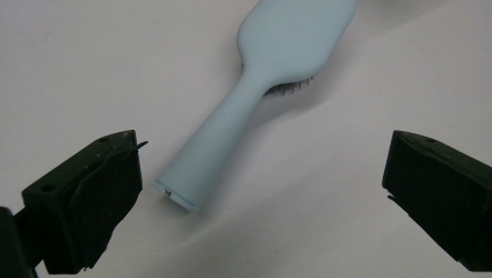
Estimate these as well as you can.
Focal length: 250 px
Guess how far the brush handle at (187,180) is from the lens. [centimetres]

14.1 centimetres

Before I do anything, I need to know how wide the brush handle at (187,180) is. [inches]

1.0 inches

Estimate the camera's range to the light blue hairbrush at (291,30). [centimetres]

18.5 centimetres

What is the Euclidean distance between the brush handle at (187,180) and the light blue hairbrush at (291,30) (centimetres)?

13.1 centimetres

